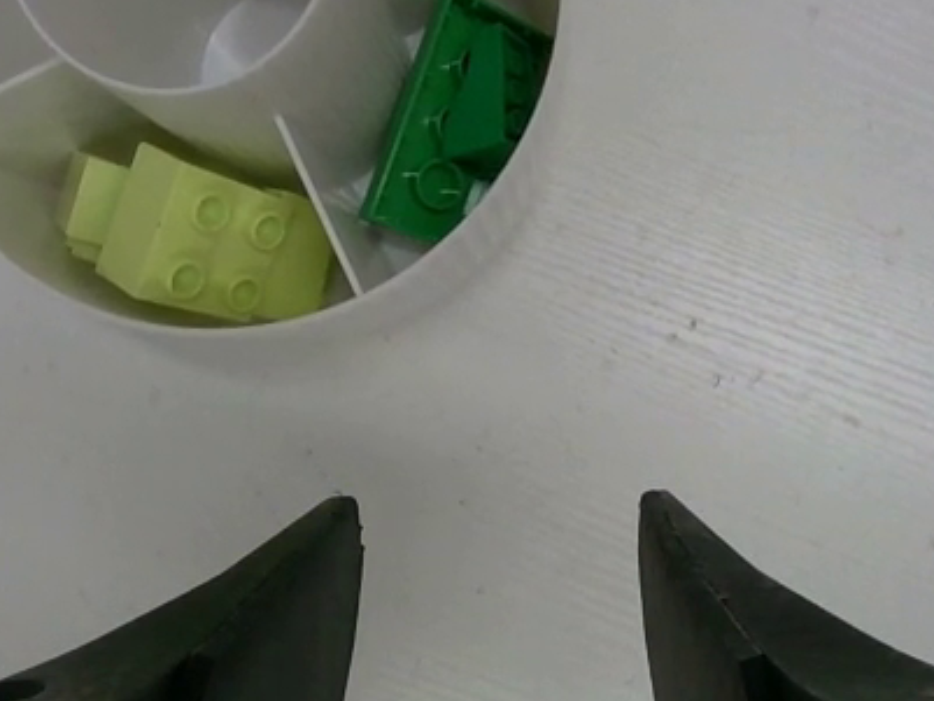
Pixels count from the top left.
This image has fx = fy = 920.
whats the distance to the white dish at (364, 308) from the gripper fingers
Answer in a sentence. I estimate 6.5 cm.
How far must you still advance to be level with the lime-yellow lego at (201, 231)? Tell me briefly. Approx. 7.7 cm.
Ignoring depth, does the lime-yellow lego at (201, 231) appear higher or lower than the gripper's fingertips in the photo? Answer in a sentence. The lime-yellow lego at (201, 231) is higher in the photo.
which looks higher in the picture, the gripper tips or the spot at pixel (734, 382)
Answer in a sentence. In the picture, the spot at pixel (734, 382) appears higher than the gripper tips.
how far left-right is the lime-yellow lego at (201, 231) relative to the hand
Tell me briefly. Close to 6.7 cm to the left.
